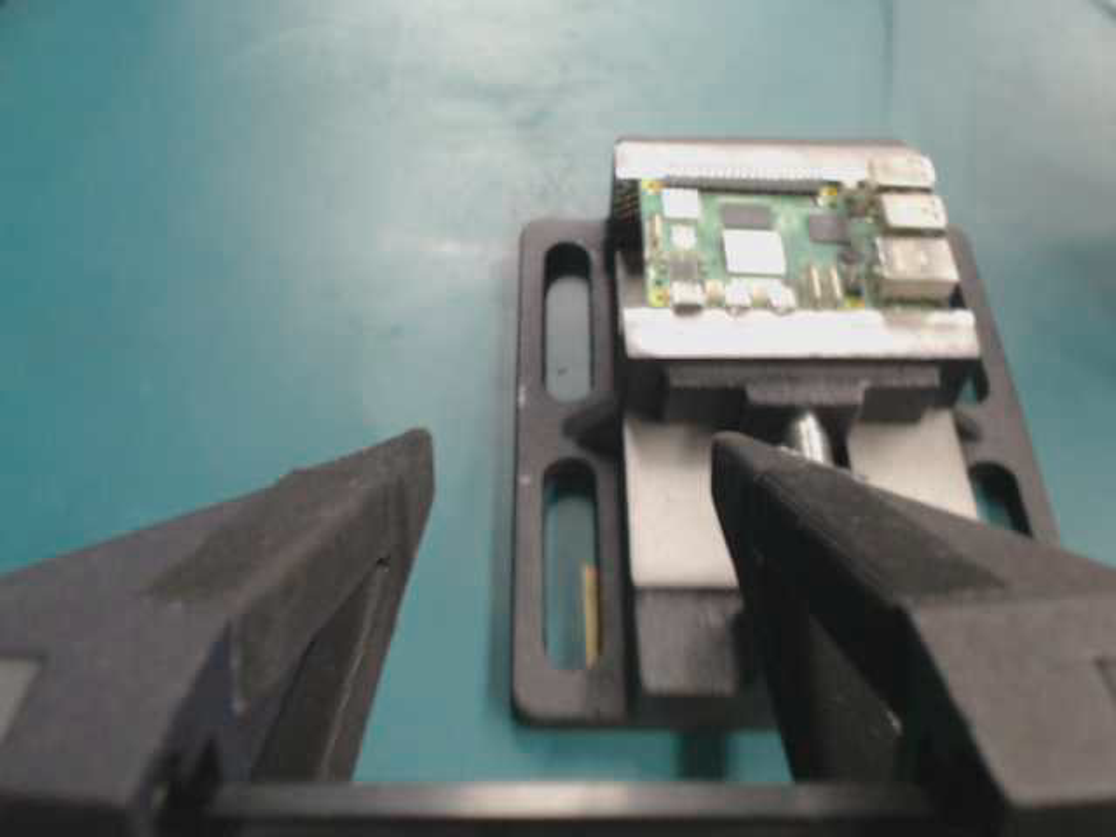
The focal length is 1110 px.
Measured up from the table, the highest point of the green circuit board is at 0.060 m.
